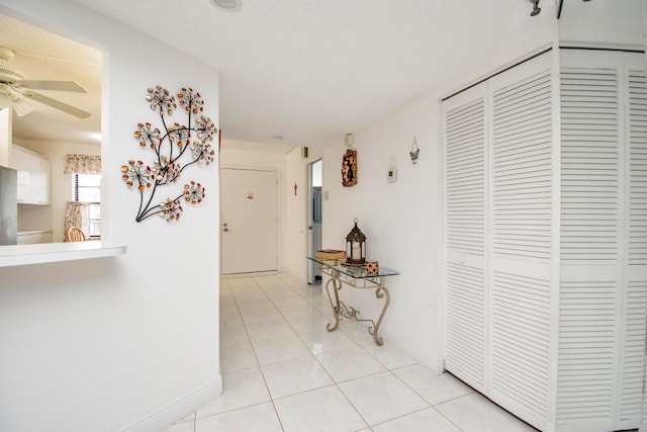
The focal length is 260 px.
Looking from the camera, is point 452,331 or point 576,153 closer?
point 576,153

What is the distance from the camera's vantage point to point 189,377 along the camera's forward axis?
1601 mm

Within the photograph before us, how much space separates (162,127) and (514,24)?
6.44ft

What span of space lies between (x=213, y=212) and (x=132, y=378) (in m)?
0.98

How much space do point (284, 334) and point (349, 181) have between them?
72.8 inches

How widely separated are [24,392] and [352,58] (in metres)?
2.31

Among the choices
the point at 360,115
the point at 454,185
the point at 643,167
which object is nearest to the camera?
the point at 643,167

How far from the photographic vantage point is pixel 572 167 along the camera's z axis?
4.48 feet

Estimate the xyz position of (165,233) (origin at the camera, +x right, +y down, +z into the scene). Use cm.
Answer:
(-91, 10, 150)

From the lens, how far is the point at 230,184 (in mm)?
5027

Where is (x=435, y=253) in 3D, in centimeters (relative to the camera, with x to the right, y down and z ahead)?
(88, 29, 205)

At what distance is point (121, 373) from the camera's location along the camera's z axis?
1332 millimetres

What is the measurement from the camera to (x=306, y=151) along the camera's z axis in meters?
4.49

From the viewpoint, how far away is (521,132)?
150 centimetres

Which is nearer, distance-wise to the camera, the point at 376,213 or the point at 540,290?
the point at 540,290

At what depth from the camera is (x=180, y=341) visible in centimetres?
156

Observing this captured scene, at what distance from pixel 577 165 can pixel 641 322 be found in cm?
88

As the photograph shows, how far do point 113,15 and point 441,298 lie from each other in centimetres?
263

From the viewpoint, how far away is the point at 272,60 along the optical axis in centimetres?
166

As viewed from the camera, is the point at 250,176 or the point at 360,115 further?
the point at 250,176

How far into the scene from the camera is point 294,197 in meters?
5.05

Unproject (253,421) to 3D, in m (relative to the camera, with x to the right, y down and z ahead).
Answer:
(-0.41, 1.20, 1.52)

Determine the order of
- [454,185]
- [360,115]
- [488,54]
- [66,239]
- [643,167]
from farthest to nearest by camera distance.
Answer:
[66,239], [360,115], [454,185], [488,54], [643,167]
